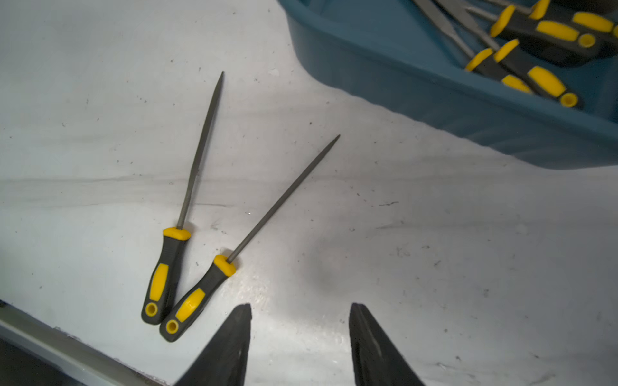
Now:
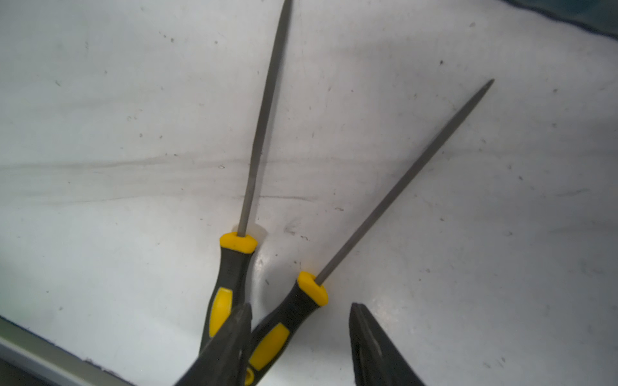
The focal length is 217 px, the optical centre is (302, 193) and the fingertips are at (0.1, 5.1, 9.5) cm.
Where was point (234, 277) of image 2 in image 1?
[171, 256]
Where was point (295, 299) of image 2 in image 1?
[212, 273]
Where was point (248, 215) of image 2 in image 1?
[184, 216]
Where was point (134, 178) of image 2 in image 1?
[109, 190]
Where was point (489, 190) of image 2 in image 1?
[339, 202]
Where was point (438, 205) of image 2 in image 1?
[309, 211]
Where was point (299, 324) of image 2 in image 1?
[214, 290]
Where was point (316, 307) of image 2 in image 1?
[226, 278]
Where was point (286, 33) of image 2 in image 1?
[218, 101]
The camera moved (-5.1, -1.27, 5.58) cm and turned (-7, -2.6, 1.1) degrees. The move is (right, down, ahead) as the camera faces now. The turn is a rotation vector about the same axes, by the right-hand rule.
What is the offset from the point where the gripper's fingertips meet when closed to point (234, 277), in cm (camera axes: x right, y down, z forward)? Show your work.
Same point in image 1: (171, 256)
Lens distortion: small
Corrected for the turn = (171, 256) rotated by (7, 2.6, -1.1) degrees = (188, 229)
Parallax in y = 229 - 277 = -48 px
Pixels from centre = 229 - 193 = 36 px
Depth = (focal length * move down - pixels from centre * move ahead) / parallax = (217 * (-1.27) - 36 * 5.58) / (-48) = (-275.59 - 200.88) / (-48) = -476.47 / (-48) = 9.9 cm
Right of the camera ~ -3.1 cm
Down from the camera ~ 3.6 cm
From the fingertips = (right, down, depth) - fingertips = (-3.1, 3.6, 9.9) - (0.1, 5.1, 9.5) = (-3.2, -1.5, 0.4) cm
Is that point where the fingertips would close? maybe
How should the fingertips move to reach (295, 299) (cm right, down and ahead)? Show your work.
Same point in image 1: (212, 273)
Lens distortion: small
Corrected for the turn = (212, 273) rotated by (7, 2.6, -1.1) degrees = (228, 244)
Parallax in x = 228 - 295 = -67 px
Pixels from centre = 228 - 302 = -74 px
Depth = (focal length * move right - pixels from centre * move ahead) / parallax = (217 * (-5.1) - (-74) * 5.58) / (-67) = (-1106.7 - (-412.92)) / (-67) = -693.78 / (-67) = 10.4 cm
Right of the camera ~ -0.3 cm
Down from the camera ~ 4.8 cm
From the fingertips = (right, down, depth) - fingertips = (-0.3, 4.8, 10.4) - (0.1, 5.1, 9.5) = (-0.4, -0.3, 0.9) cm
Is that point where the fingertips would close? maybe
